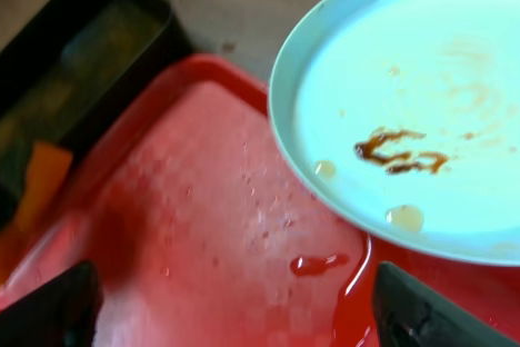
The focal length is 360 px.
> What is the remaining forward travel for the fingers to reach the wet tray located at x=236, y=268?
Roughly 83 millimetres
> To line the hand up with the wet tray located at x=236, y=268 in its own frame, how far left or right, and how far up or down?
Left 1 millimetre, down 75 millimetres
